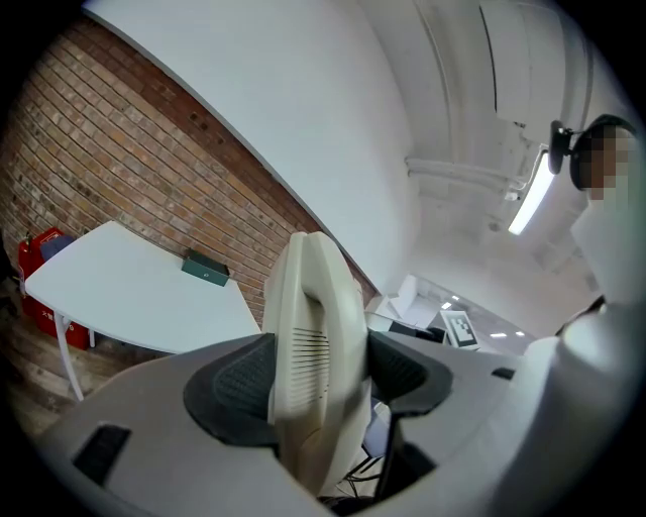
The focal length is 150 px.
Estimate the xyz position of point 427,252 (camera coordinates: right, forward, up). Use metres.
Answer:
(2.186, 2.805, 0.144)

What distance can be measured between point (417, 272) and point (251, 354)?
11.018ft

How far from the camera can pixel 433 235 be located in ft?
9.314

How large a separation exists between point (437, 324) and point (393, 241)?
214.5 centimetres

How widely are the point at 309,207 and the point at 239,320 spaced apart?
0.761 m

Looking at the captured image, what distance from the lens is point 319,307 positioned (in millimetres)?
98

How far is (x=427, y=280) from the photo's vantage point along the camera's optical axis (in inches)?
103.55

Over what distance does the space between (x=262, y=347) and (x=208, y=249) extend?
0.935 metres

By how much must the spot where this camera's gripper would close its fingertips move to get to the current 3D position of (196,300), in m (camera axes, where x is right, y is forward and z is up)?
(-0.537, 0.417, -0.118)

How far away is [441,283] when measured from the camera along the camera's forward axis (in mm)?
2463

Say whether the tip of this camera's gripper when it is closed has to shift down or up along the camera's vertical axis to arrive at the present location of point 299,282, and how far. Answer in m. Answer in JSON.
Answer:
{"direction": "up", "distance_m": 0.039}

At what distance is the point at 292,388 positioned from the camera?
0.074 meters

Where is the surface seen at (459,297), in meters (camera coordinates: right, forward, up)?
(2.547, 2.223, -0.695)

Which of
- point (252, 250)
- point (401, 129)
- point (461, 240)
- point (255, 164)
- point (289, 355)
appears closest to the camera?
point (289, 355)

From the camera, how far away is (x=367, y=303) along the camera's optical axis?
2848mm

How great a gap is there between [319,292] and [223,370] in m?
0.060

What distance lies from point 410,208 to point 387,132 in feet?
4.305

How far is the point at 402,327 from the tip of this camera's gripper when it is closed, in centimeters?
10.7

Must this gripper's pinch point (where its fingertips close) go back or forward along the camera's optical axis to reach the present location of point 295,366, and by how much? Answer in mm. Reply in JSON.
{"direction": "back", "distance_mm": 30}

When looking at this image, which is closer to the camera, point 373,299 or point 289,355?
point 289,355

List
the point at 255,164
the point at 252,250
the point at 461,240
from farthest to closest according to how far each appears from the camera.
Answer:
1. the point at 461,240
2. the point at 252,250
3. the point at 255,164

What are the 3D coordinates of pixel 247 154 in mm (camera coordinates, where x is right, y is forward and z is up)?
(-409, 697, 579)

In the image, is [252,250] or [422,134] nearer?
[252,250]

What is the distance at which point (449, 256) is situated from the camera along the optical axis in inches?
99.49

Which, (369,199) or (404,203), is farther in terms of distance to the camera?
(404,203)

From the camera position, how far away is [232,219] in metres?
0.795

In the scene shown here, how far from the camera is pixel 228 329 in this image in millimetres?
534
